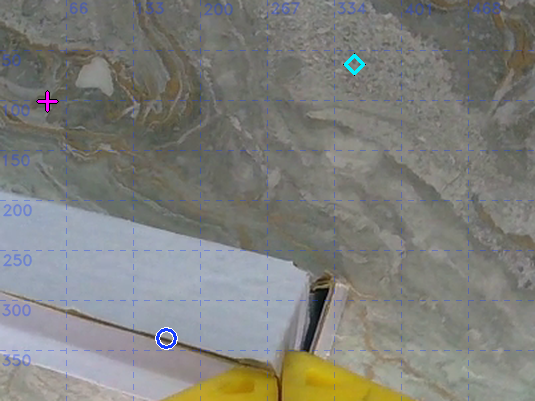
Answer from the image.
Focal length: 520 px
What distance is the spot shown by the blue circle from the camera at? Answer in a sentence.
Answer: Looking through the camera, the spot shown by the blue circle is about 89mm away.
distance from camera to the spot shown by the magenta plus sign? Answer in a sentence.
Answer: The spot shown by the magenta plus sign appears at a camera distance of 265mm.
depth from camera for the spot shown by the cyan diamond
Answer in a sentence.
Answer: By my estimate, the spot shown by the cyan diamond is 234mm from the camera.
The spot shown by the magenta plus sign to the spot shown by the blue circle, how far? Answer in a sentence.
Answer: The Euclidean distance from the spot shown by the magenta plus sign to the spot shown by the blue circle measures 214mm.
